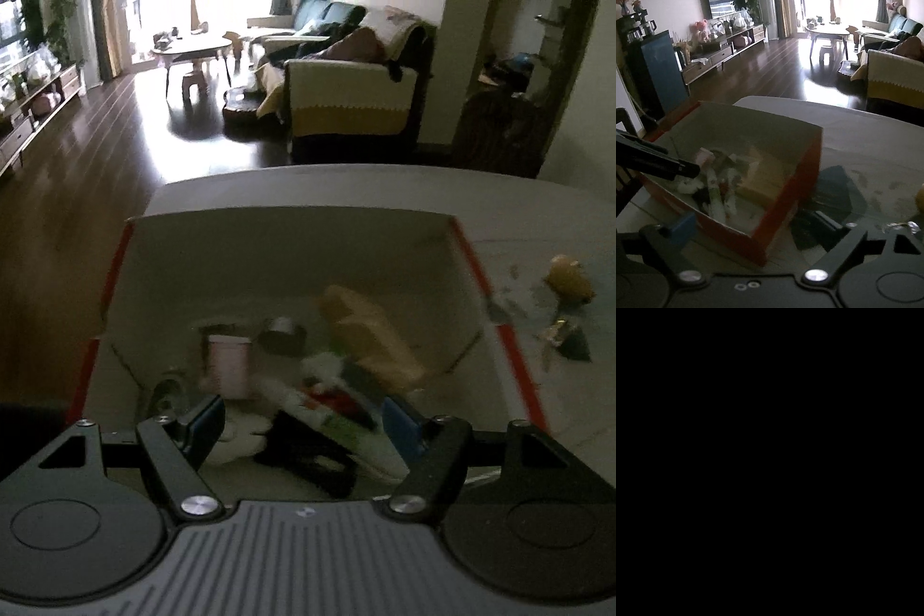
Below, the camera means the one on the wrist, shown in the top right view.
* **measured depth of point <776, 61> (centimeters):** 319
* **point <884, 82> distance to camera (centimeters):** 161
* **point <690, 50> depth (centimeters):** 251
